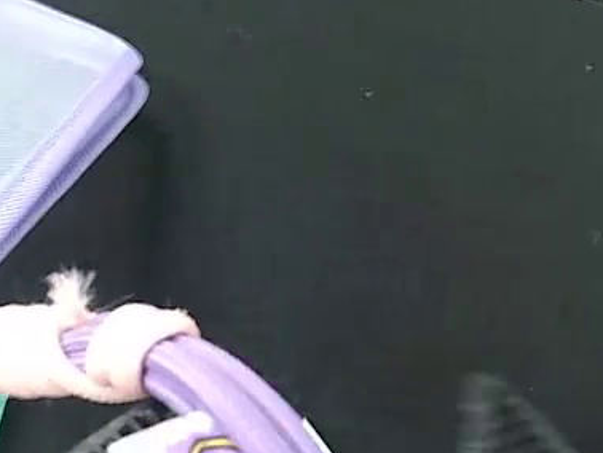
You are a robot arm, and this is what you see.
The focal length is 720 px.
Q1. Distance of the point at (450,115) from the lens? Report lengths in inches. Format: JSON
A1. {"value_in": 14.2}

Q2. Distance of the point at (358,241) from the lens? Report lengths in inches. Format: JSON
A2. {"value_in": 12.6}

Q3. Distance of the point at (394,425) from the lens? Report lengths in inches. Format: JSON
A3. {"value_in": 11.2}

Q4. Distance of the point at (283,45) from the lens? Report lengths in inches. Format: JSON
A4. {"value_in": 14.4}

